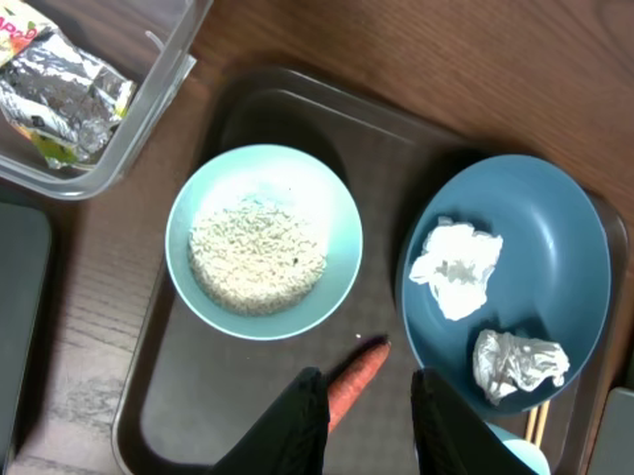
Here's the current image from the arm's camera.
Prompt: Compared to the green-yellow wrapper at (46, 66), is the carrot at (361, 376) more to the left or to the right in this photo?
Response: right

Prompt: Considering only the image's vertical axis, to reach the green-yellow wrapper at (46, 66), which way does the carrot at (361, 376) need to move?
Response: up

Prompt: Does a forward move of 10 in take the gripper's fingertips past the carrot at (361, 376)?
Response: yep

